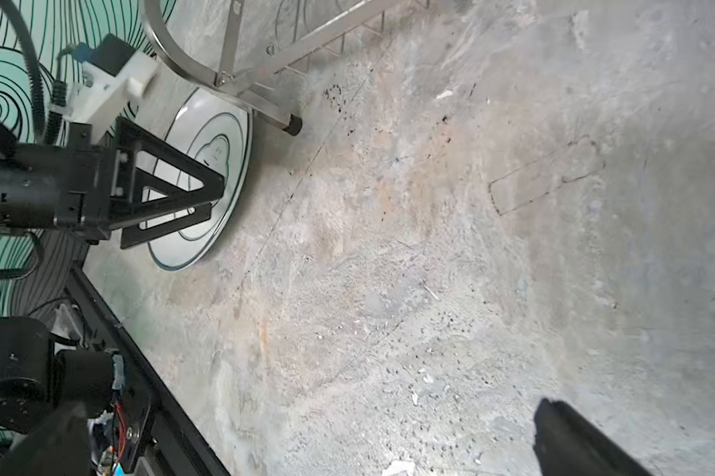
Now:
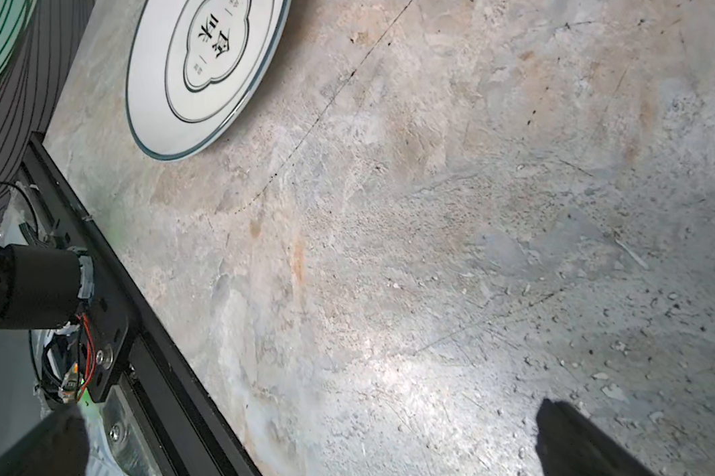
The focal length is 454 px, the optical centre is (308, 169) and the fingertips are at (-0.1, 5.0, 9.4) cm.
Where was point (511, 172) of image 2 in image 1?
[375, 251]
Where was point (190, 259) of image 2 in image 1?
[194, 344]
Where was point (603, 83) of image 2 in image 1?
[414, 192]
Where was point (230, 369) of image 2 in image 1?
[223, 422]
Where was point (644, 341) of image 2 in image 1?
[439, 344]
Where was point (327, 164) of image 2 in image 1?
[279, 260]
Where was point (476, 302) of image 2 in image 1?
[361, 338]
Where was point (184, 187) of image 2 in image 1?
[189, 290]
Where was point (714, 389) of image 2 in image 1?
[469, 365]
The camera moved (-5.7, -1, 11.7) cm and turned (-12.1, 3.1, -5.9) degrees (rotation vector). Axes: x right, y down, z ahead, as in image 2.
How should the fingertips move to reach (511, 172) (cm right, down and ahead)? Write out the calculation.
Same point in image 1: (375, 251)
Lens distortion: small
Without the rotation = (375, 251) rotated by (12.1, -3.1, 5.9) degrees = (345, 159)
Parallax in x = 345 − 511 = -166 px
Pixels from centre = 345 − 308 = 37 px
Depth = (focal length × move right − pixels from centre × move ahead) / parallax = (454 × (-5.7) − 37 × 11.7) / (-166) = (-2587.8 − 432.9) / (-166) = -3020.7 / (-166) = 18.2 cm
Right of the camera = (x − centre x) × depth / focal length = (511 − 308) × 18.2 / 454 = 8.1 cm
Down from the camera = (y − centre y) × depth / focal length = (172 − 169) × 18.2 / 454 = 0.1 cm
From the fingertips = (right, down, depth) − fingertips = (8.1, 0.1, 18.2) − (-0.1, 5.0, 9.4) = (8.2, -4.9, 8.8) cm
Is that point where the fingertips would close? no
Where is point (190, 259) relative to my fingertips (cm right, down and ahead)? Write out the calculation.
Same point in image 1: (194, 344)
Lens distortion: small, but non-square pixels can throw off triangulation
Estimated depth ≈ 31.5 cm
Right of the camera ≈ -8.2 cm
Down from the camera ≈ 5.9 cm
From the fingertips = (right, down, depth) − fingertips = (-8.2, 5.9, 31.5) − (-0.1, 5.0, 9.4) = (-8.1, 0.9, 22.1) cm
Is that point where the fingertips would close? no
